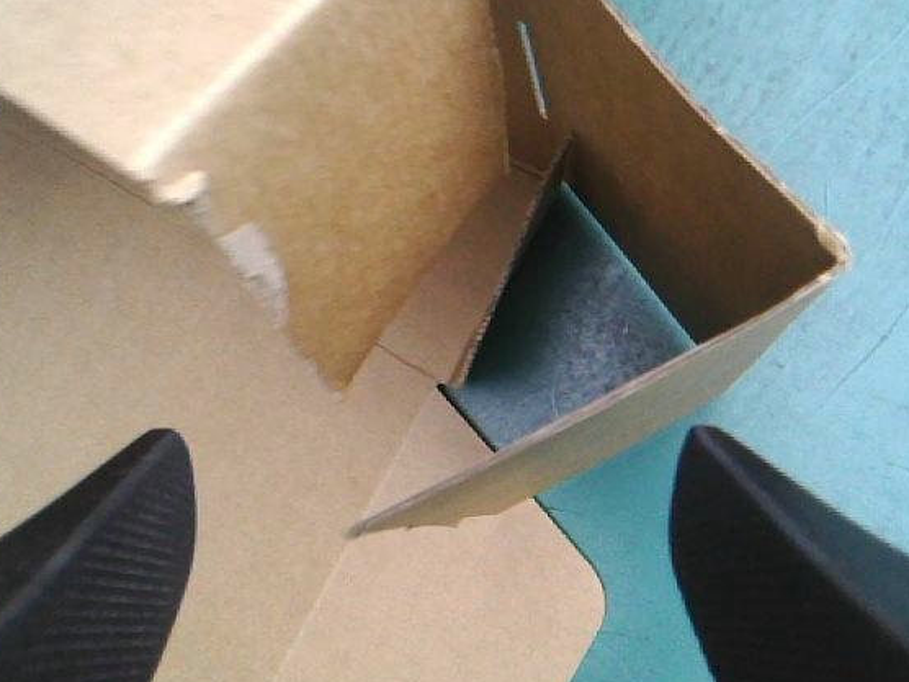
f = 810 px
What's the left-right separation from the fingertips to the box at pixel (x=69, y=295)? Best guess: 0.170m to the left.
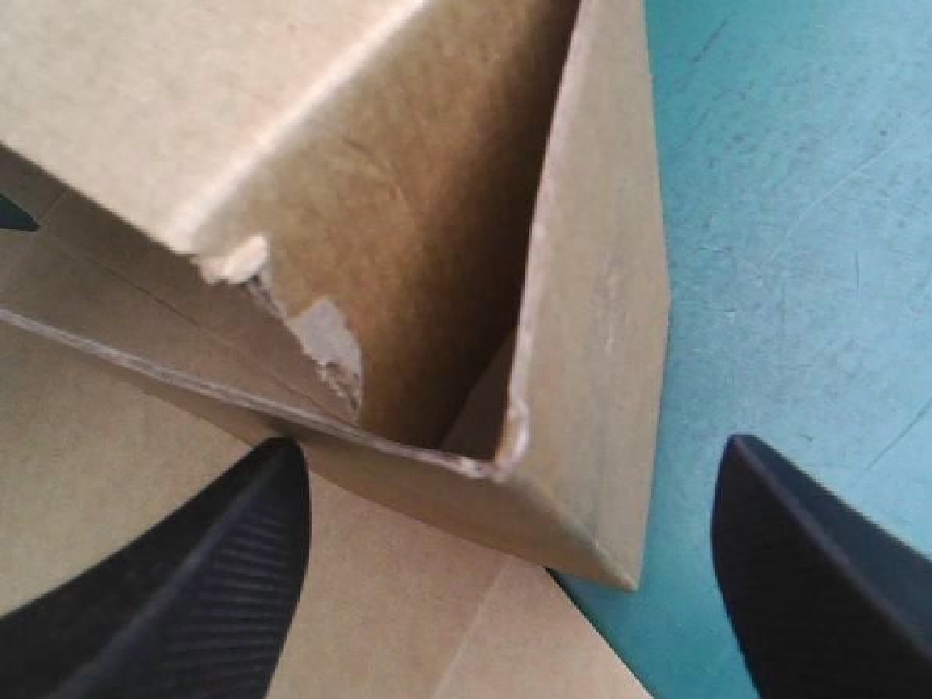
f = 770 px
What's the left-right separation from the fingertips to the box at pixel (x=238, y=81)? Best guess: 0.028m to the left.
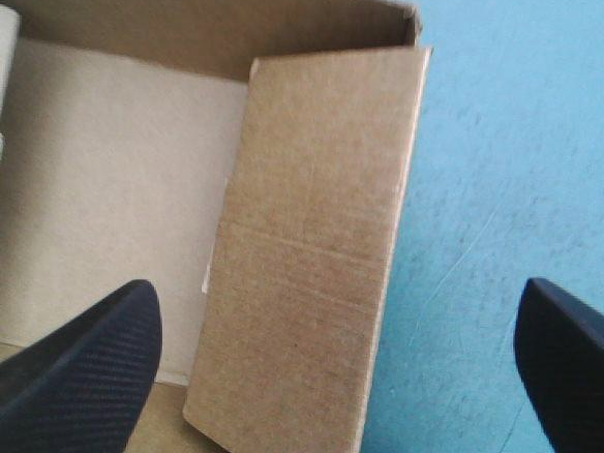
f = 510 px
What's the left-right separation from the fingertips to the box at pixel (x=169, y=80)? Best guess: 0.102m to the left.
